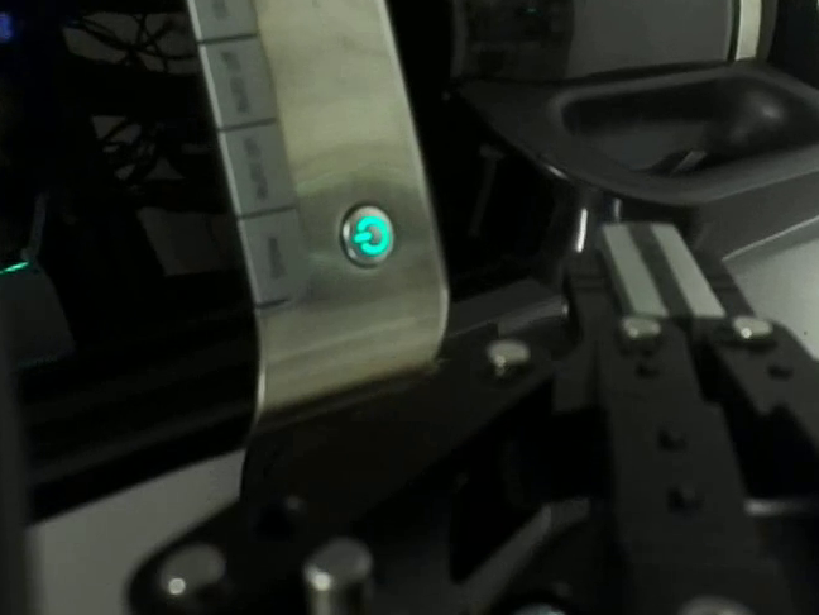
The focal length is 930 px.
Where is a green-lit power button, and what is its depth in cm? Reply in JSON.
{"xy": [368, 234], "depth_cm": 18.2}
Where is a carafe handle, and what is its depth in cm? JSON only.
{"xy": [685, 125], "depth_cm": 28.1}
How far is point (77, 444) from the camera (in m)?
0.15
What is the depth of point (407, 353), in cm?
18.7
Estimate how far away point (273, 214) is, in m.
0.17
